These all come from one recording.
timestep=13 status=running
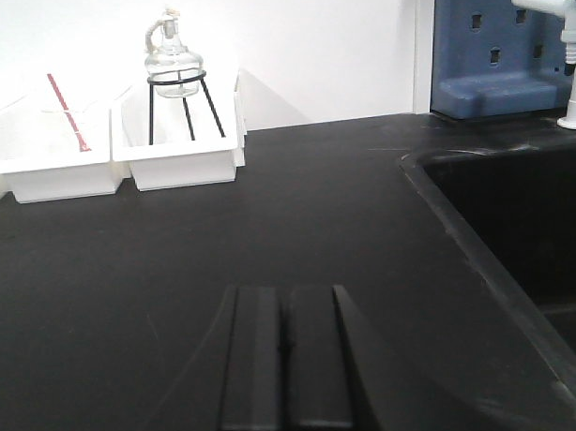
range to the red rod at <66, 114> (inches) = 26.7
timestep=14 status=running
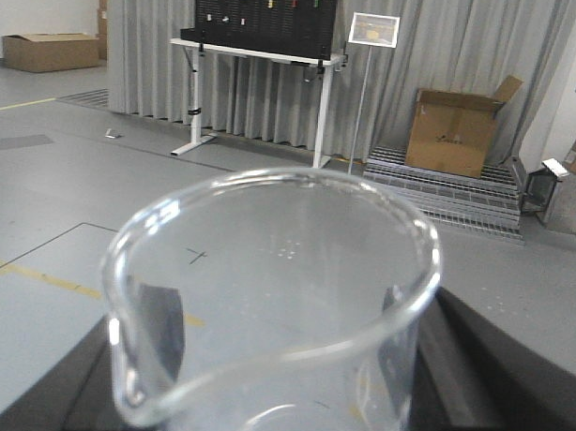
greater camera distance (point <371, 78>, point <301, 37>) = point <371, 78>
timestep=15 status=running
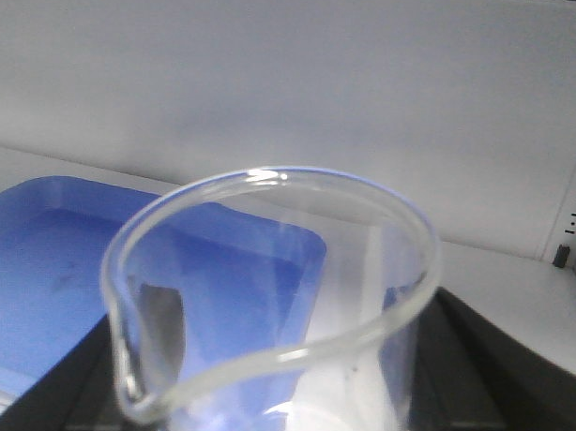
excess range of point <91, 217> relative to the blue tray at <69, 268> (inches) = 3.3
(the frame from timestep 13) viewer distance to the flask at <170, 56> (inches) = 23.0
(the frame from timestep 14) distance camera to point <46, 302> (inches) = 70.9
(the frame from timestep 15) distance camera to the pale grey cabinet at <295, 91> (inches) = 20.6
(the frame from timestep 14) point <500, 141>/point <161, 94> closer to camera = point <500, 141>
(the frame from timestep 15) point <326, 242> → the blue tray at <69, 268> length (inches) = 9.8
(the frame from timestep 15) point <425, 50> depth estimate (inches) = 18.5
